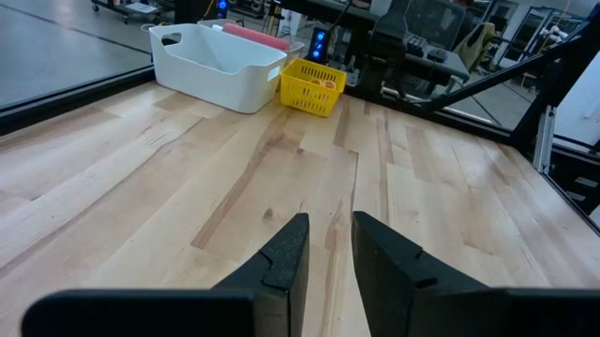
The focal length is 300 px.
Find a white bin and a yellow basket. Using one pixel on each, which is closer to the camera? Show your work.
White bin: pixel (223, 75), depth ≈ 45.0 cm
Yellow basket: pixel (307, 96), depth ≈ 53.1 cm
Compare the depths: 45.0 < 53.1
Closer to the camera: white bin
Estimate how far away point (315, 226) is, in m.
0.309
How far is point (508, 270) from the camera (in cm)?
32.3
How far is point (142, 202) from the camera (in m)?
0.278
